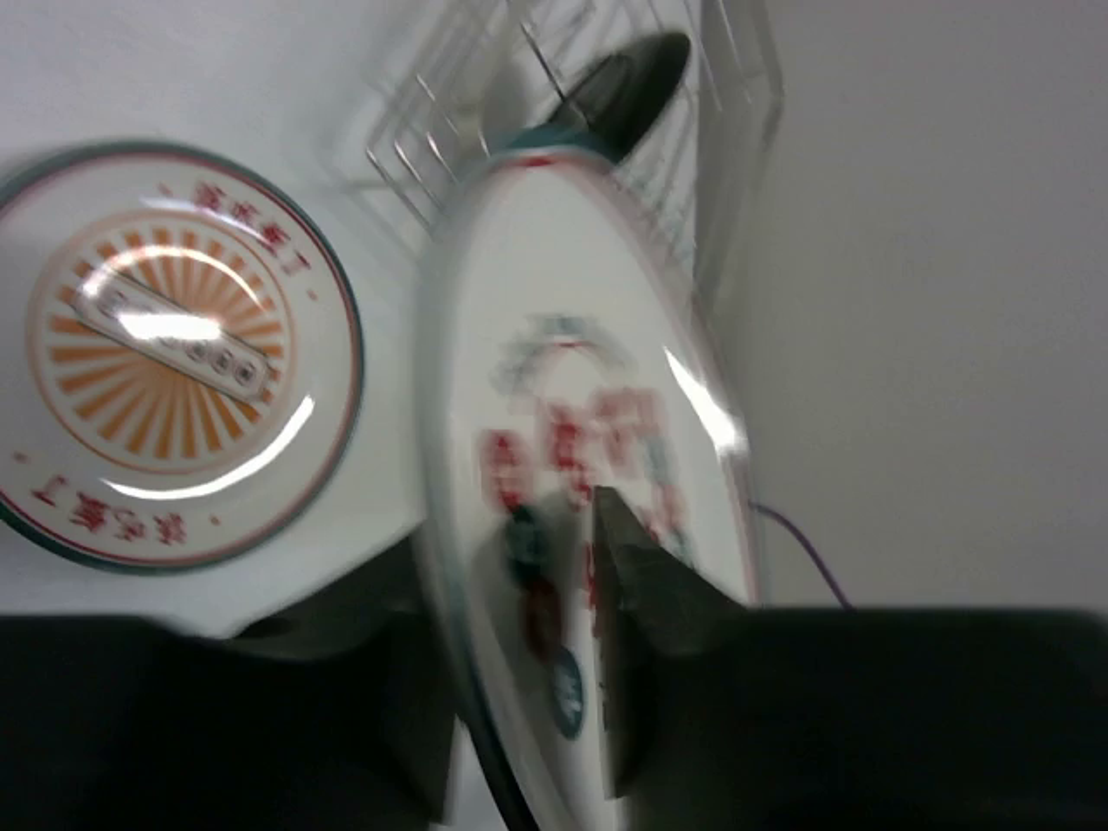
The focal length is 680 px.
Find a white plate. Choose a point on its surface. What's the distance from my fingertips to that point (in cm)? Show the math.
Where the fingertips would meet: pixel (532, 499), depth ≈ 14.9 cm
White plate: pixel (182, 333), depth ≈ 28.4 cm
Ahead = object depth - fingertip depth = 28.4 - 14.9 = 13.5 cm
Right of the fingertips ≈ -15.4 cm
Down from the fingertips ≈ -5.5 cm
Distance = √(ahead² + right² + down²) = √(13.5² + (-15.4)² + (-5.5)²) = 21.2 cm
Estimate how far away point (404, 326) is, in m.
0.404
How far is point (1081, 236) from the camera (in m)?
0.566
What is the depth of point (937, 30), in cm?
61.8
